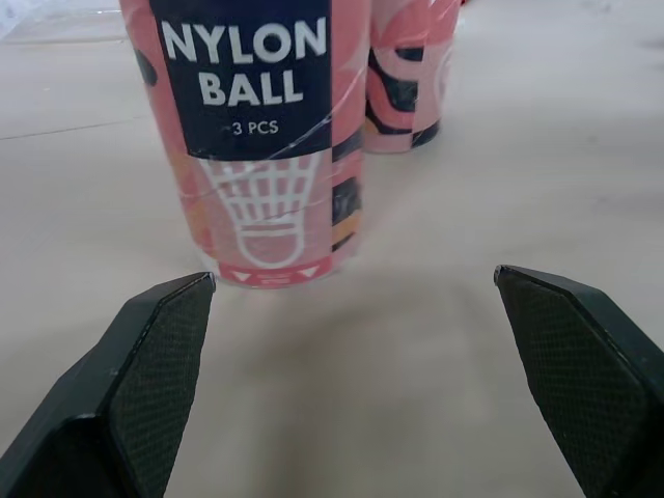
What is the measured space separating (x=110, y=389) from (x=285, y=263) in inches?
3.19

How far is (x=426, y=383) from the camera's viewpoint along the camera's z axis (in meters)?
0.110

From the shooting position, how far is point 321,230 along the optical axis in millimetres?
131

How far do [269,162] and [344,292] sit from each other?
0.175 feet

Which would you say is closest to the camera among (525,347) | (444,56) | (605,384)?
(605,384)

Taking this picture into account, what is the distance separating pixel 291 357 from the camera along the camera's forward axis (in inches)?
4.72

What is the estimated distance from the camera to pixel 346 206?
0.132 metres

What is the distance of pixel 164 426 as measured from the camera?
0.070 m

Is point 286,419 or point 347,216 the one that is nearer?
point 286,419

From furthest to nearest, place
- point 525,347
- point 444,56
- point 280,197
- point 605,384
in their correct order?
point 444,56, point 280,197, point 525,347, point 605,384

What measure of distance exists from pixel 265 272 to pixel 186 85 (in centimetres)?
6.2

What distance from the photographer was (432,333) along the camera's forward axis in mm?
125

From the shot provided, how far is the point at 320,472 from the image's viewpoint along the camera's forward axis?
94 millimetres

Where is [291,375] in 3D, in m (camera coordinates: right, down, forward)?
(-0.012, 0.036, 0.114)

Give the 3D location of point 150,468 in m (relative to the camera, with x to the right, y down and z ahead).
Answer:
(-0.029, 0.035, 0.065)

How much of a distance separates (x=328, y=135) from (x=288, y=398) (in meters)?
0.071

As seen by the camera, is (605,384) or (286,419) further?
(286,419)

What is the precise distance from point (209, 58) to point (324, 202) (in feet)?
0.166

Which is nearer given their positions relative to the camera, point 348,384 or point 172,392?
point 172,392

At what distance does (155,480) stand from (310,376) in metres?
0.053

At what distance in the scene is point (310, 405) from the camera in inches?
4.20

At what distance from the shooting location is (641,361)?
6.0cm

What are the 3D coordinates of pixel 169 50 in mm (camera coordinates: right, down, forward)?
(-38, -46, 94)
